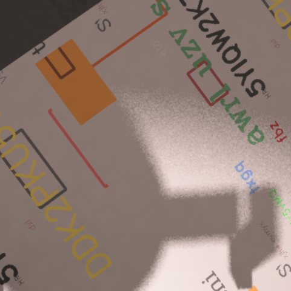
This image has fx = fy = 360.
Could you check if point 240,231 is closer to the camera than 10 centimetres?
no

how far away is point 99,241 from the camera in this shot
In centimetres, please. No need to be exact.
~16 centimetres

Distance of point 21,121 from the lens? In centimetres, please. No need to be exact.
~16 centimetres

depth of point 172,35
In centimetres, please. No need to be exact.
~17 centimetres

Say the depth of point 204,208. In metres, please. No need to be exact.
~0.16 metres

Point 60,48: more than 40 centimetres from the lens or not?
no

